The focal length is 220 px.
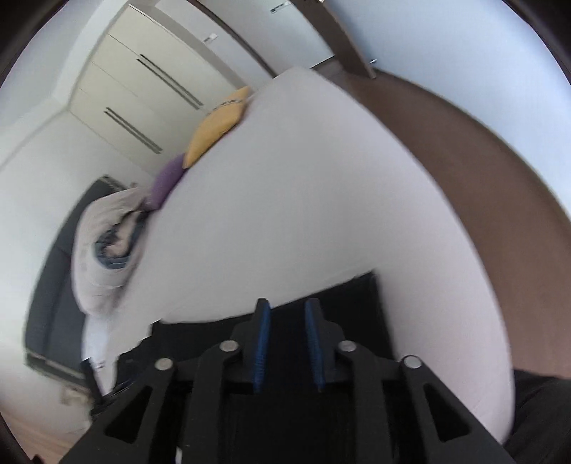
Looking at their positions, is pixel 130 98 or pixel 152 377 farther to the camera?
pixel 130 98

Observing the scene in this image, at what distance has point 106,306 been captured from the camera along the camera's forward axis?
826 millimetres

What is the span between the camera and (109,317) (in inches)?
33.02

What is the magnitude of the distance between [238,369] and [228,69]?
2911 mm

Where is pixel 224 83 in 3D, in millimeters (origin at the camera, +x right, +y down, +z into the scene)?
(-648, -1719, 1775)

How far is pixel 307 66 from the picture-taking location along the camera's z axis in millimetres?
2474

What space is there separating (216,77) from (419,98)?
1.92 metres

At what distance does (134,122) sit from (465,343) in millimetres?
3039

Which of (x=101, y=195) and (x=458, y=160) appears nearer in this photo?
(x=458, y=160)

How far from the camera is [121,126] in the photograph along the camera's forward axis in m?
1.83

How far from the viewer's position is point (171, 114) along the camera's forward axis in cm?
193.1

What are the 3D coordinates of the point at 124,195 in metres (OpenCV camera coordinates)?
(-0.976, -0.313, 1.042)

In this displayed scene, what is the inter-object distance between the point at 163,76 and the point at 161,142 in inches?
33.51

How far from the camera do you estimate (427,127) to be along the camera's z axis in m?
0.98

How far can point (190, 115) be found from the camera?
6.540 feet

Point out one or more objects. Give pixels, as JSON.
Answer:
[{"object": "pants", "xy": [360, 296]}]

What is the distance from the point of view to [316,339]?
0.264ft

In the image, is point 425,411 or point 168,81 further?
point 168,81
